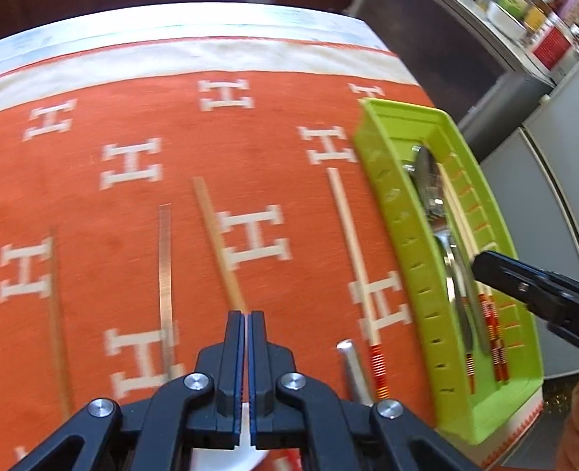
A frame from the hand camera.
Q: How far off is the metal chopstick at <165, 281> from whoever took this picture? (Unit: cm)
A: It's 19.4 cm away.
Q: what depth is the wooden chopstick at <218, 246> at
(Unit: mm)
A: Depth: 214 mm.
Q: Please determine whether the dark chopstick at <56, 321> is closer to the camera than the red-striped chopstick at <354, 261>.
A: yes
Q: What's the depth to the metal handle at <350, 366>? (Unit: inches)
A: About 8.0 in.
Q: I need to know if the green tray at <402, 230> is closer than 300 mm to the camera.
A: yes
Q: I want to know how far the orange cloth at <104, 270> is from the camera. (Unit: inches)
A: The orange cloth at <104, 270> sits about 7.2 in away.
